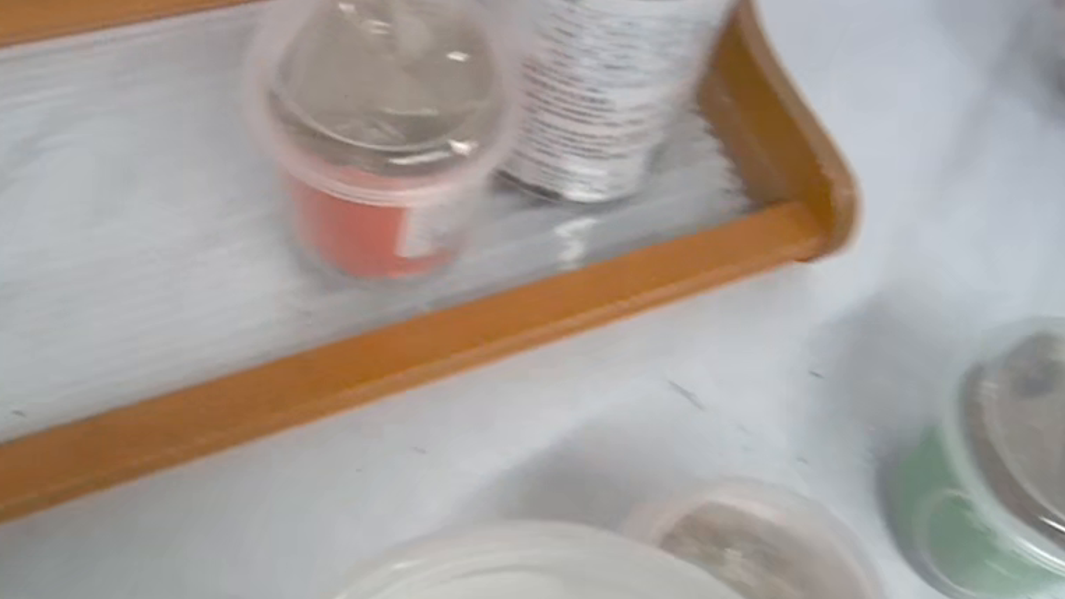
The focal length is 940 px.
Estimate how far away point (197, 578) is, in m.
0.270
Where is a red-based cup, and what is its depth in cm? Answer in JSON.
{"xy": [378, 115], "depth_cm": 25.8}
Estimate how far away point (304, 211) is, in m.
0.280
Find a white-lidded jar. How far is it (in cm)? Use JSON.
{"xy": [620, 11], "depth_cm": 25.9}
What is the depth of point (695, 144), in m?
0.370
